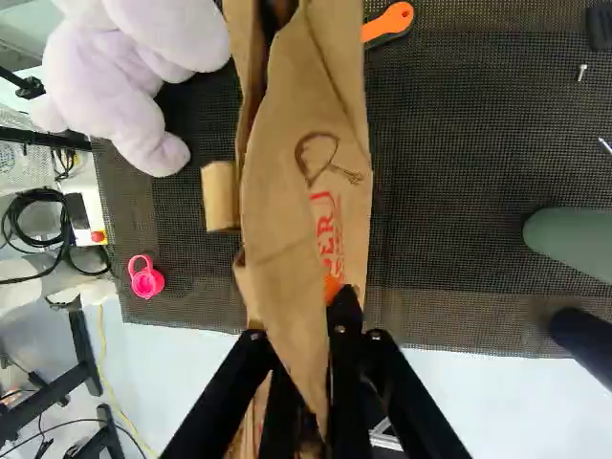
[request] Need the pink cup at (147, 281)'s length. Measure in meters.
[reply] Estimated 0.082 m.
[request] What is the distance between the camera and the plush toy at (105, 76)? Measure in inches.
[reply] 10.4 in.
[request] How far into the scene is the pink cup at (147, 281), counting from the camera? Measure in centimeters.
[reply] It's roughly 43.4 cm from the lens.
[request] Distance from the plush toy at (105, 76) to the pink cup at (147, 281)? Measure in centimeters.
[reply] The distance is about 33.2 cm.
